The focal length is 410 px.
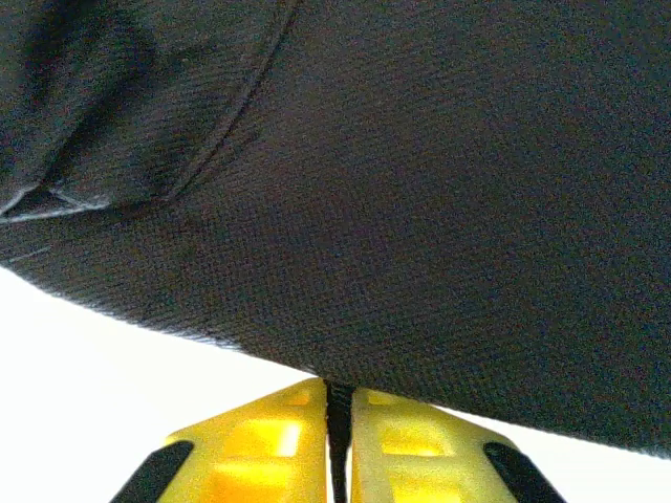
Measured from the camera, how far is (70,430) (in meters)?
0.294

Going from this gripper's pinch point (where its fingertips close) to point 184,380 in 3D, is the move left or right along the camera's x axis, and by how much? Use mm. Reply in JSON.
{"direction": "left", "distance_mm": 89}

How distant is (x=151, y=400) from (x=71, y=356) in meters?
0.070

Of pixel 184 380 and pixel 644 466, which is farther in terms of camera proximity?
pixel 184 380

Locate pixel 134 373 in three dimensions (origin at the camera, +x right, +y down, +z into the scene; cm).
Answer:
(-12.4, 7.6, 25.5)

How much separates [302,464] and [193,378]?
0.198m

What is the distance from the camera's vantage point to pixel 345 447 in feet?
0.290

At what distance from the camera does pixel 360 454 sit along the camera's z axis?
0.061 meters

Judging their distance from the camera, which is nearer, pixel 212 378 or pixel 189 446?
pixel 189 446

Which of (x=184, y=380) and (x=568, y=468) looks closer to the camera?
(x=568, y=468)

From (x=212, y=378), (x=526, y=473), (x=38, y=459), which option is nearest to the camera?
(x=526, y=473)

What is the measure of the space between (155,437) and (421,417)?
245 mm

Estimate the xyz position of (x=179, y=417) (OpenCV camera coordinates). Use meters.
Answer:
(-0.093, 0.101, 0.248)

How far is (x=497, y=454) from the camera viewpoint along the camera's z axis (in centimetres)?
6.1

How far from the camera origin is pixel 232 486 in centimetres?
6.0

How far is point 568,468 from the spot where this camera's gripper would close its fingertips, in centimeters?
13.3

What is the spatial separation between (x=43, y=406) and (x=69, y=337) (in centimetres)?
7.5

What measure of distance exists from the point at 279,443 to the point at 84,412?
0.277 metres

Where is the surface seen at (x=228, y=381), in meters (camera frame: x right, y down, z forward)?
(-0.058, 0.072, 0.227)

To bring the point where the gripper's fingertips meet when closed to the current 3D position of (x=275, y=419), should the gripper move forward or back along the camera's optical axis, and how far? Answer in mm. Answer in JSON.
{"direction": "back", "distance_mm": 22}

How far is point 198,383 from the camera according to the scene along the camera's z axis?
0.236 metres

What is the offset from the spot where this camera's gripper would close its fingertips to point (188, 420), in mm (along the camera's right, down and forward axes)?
(-89, 68, 152)

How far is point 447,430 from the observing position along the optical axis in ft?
0.224

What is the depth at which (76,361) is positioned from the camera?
27.4 cm

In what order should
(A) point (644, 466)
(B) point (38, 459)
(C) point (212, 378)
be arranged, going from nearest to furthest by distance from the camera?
1. (A) point (644, 466)
2. (C) point (212, 378)
3. (B) point (38, 459)

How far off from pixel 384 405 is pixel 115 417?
26.1 centimetres

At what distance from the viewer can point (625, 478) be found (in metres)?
0.160
